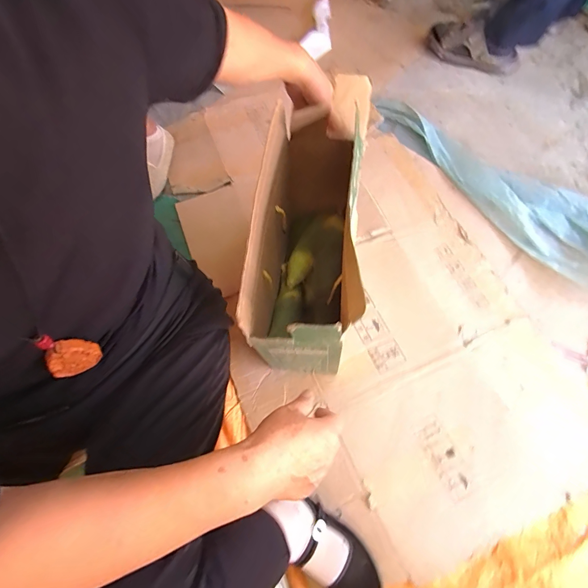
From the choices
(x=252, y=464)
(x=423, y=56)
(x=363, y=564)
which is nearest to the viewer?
(x=252, y=464)

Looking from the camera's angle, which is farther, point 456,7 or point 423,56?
point 456,7

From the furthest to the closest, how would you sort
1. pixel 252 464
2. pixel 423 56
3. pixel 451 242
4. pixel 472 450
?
pixel 423 56 > pixel 451 242 > pixel 472 450 > pixel 252 464

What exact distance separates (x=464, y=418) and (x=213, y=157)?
2.953 ft

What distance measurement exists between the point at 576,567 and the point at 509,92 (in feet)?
3.851

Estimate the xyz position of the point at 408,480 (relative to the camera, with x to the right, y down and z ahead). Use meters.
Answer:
(0.207, 0.338, 0.633)

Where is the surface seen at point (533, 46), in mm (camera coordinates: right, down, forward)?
(761, -786, 1109)

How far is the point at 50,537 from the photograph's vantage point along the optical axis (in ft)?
0.679

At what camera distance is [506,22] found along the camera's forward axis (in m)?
1.034

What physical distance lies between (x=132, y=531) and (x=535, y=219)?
95.6cm

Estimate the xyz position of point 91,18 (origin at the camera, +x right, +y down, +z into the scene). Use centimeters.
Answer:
(-10.4, -14.2, 18.0)

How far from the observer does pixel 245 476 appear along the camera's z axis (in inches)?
10.37

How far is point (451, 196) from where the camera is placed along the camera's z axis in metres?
0.880

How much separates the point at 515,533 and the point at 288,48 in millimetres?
844

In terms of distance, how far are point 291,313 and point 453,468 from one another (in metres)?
0.409

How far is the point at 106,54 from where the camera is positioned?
0.192m

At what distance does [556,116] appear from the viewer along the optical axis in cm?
101.7

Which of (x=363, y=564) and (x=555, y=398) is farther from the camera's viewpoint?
(x=555, y=398)

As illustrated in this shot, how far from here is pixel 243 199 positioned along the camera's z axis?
927 mm

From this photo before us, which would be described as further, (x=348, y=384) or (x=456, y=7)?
(x=456, y=7)

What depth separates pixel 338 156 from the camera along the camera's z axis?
0.630 meters

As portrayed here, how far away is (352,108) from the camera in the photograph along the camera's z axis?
22.46 inches

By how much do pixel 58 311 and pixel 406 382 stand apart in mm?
626
